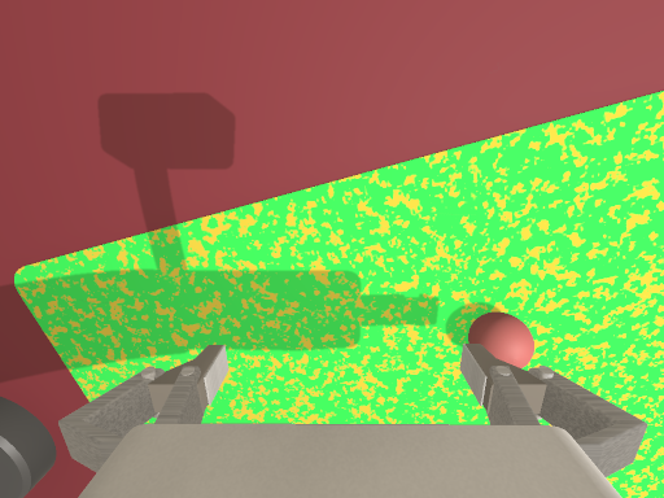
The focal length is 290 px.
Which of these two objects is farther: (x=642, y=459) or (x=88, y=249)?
(x=642, y=459)

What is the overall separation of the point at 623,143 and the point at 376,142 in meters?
0.113

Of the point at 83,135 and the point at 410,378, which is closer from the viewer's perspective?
the point at 83,135

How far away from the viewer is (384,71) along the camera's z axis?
0.134 metres

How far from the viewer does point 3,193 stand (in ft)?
0.537

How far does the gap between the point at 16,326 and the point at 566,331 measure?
0.341m

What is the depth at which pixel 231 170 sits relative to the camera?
152 millimetres

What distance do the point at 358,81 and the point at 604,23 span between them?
4.13 inches

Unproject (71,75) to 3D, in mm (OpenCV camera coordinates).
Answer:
(-126, -84, 142)

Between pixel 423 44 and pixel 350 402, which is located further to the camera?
pixel 350 402

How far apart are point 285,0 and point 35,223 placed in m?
0.181

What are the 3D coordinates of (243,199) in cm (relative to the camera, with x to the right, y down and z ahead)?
(-4.7, -2.7, 15.7)

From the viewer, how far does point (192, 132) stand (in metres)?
0.147

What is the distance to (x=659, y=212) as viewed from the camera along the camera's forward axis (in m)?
0.144

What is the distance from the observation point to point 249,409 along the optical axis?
0.200 meters

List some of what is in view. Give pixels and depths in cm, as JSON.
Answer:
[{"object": "ball", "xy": [503, 337], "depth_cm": 14.2}]

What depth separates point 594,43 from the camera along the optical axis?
126 mm

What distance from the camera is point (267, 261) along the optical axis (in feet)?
0.541
